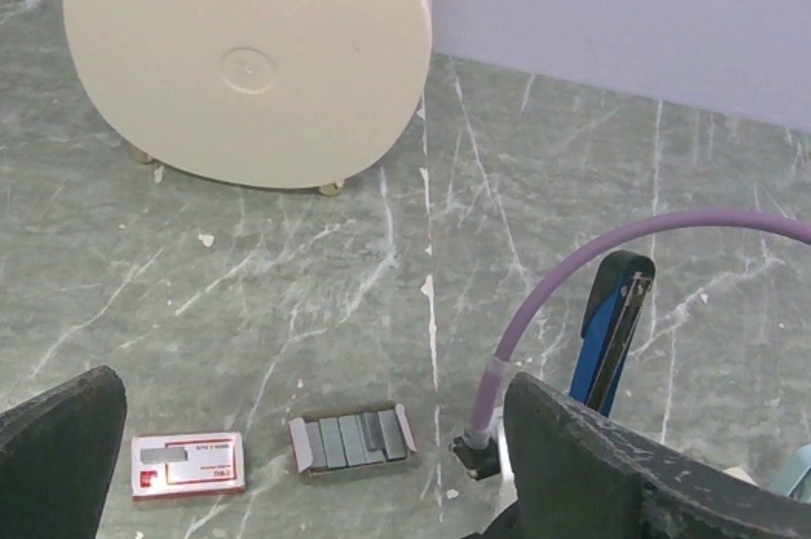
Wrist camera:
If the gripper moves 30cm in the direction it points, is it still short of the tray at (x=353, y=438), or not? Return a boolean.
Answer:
False
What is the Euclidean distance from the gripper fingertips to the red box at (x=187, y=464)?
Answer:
About 28.8cm.
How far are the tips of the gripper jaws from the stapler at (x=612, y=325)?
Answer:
Around 32.4cm, I'd say.
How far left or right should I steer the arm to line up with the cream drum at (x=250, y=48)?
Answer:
That's 5.2cm to the left.
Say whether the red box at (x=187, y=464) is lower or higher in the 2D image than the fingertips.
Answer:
The red box at (x=187, y=464) is lower in the 2D image.
